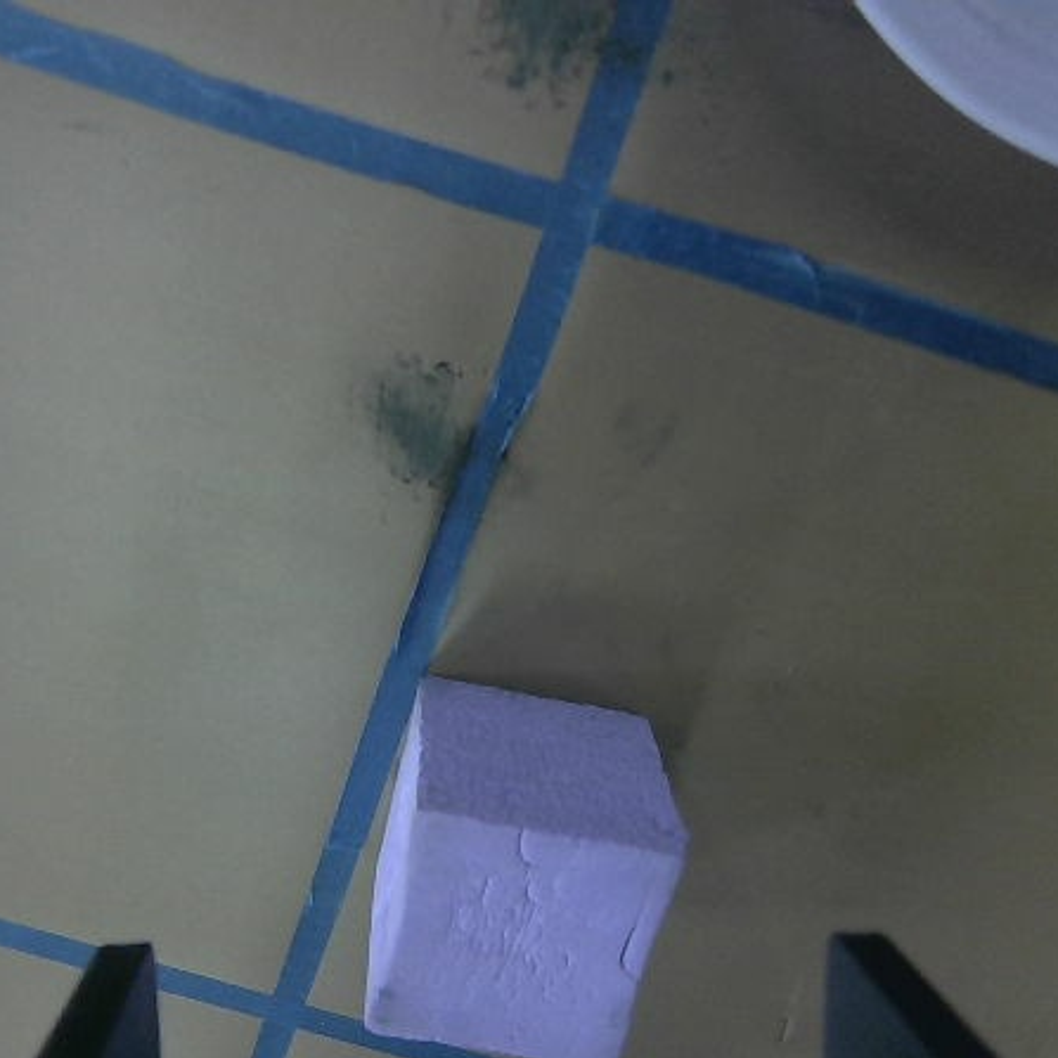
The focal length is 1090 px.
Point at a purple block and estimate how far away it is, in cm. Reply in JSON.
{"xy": [519, 879], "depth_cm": 22.6}
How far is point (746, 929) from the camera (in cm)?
30.2
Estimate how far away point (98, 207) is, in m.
0.236
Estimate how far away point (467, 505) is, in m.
0.257
